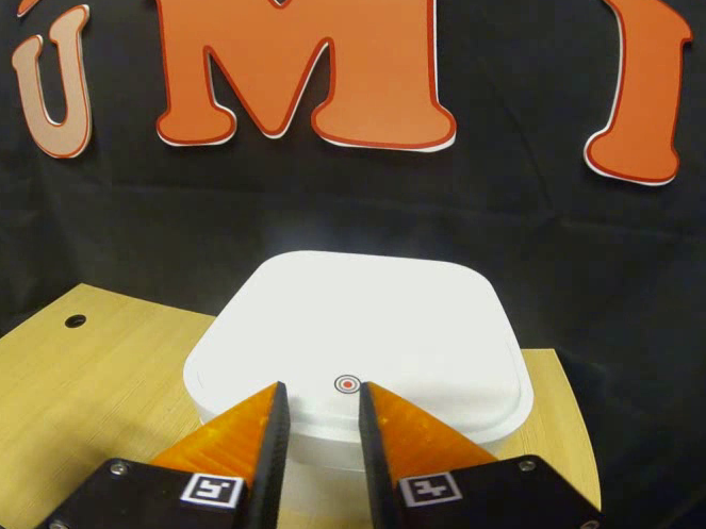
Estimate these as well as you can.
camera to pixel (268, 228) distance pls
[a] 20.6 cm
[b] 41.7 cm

b

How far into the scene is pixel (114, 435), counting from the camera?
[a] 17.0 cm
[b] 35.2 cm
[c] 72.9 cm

b

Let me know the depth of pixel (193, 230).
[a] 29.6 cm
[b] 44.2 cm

b

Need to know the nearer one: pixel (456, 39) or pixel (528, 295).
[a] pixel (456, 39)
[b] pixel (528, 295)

a

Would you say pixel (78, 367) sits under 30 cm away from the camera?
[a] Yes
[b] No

b

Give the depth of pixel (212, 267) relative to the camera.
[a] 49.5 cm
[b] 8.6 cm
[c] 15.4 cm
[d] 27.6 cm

a

